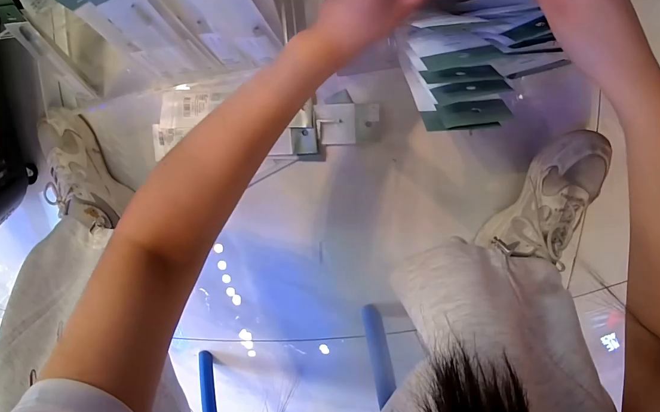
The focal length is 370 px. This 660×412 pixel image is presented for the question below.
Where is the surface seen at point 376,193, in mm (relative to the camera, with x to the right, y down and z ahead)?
(60, -16, 474)

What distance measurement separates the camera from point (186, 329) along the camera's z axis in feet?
1.956

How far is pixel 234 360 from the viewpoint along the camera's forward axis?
0.607 meters

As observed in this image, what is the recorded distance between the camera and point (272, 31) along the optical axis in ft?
1.030

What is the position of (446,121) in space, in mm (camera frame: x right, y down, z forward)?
(83, -60, 249)

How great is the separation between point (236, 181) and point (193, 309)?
0.407m

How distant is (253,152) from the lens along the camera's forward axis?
264 mm

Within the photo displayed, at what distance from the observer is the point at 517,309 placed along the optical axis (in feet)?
0.865

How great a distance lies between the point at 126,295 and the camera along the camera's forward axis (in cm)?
18.5

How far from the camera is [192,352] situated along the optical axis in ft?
1.993

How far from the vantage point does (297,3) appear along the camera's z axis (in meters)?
0.371

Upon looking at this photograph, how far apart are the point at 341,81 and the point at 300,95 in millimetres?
161

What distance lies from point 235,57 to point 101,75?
0.209m

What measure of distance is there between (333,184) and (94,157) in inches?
13.38

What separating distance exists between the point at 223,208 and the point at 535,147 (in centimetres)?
40.1

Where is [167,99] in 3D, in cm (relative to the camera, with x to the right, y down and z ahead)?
(-20.8, -12.8, 41.9)

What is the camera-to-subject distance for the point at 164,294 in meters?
0.219
